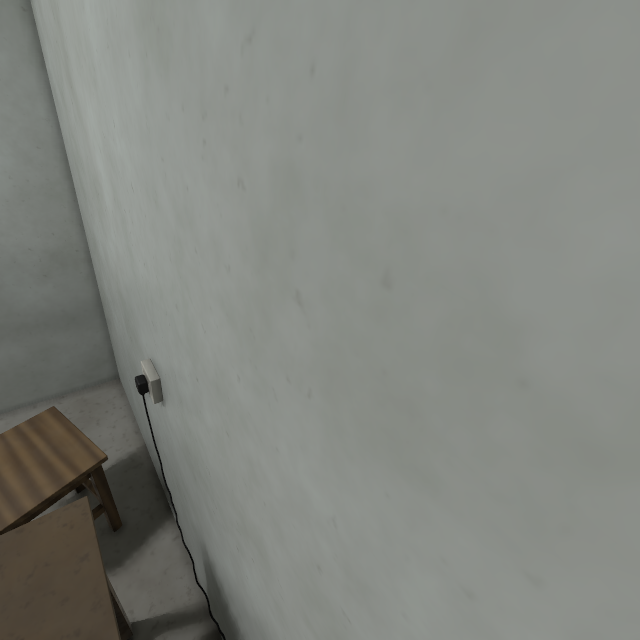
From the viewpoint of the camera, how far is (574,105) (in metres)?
0.10

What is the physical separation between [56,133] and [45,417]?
1.02 m

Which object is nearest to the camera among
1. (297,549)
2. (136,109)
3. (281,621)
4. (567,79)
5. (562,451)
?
(567,79)

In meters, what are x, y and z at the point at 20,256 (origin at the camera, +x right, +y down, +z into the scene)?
(-1.210, -0.257, 1.353)

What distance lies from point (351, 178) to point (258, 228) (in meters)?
0.11

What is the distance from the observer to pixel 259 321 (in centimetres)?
31.2

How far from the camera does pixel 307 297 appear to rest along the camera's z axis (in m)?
0.24

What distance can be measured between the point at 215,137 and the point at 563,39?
0.864ft

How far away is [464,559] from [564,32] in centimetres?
23.2

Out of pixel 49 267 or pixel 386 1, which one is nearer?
pixel 386 1

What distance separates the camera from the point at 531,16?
0.11m

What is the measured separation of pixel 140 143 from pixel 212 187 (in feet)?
0.81

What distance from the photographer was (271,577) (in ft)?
1.59

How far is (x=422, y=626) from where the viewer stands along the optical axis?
0.747 ft

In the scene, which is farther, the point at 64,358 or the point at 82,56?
the point at 64,358

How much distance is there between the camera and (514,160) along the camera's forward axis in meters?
0.12

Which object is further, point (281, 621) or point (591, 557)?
point (281, 621)

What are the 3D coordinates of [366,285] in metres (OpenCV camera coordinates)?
(0.027, -0.020, 0.191)

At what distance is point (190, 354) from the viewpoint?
0.54 meters

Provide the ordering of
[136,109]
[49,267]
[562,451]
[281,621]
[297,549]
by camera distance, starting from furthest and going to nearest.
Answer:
[49,267] → [281,621] → [136,109] → [297,549] → [562,451]

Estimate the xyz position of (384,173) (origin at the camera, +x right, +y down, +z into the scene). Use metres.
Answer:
(0.031, -0.071, 0.163)

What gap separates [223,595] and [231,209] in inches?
39.69

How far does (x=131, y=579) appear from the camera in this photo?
1.20 meters
